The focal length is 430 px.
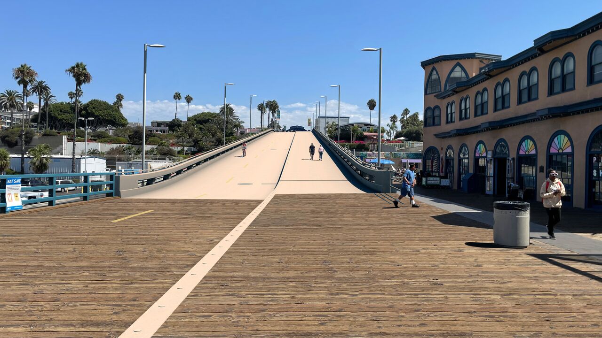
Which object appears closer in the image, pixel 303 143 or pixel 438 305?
pixel 438 305

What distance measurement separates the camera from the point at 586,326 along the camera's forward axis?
4.55 metres

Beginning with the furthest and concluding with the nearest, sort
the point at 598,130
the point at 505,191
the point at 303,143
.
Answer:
the point at 303,143 > the point at 505,191 > the point at 598,130

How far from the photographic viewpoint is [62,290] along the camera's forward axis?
5.67m

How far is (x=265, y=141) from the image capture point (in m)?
66.9

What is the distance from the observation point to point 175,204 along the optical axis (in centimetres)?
1692

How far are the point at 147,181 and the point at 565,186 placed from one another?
69.6ft

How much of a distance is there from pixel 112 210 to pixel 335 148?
3352 cm

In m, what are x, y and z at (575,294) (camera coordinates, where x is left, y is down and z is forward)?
(-3.63, 1.66, 5.71)

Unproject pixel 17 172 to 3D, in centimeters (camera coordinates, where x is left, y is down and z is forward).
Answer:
(4996, 70, 7606)

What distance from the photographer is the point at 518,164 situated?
2606cm

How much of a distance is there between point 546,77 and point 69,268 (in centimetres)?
2401

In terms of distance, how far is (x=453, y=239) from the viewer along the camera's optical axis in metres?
9.91

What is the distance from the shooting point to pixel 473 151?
32.7 meters

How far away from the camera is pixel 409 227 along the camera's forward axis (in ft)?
38.2

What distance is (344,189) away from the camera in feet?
77.8

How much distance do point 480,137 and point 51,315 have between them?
31313 millimetres

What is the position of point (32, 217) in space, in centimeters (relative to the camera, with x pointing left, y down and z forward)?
(811, 147, 1306)

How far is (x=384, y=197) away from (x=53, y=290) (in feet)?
53.0

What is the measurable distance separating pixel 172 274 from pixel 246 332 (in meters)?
2.63

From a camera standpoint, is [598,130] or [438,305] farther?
[598,130]

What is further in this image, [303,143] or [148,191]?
[303,143]

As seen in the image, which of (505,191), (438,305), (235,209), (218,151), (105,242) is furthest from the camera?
(218,151)
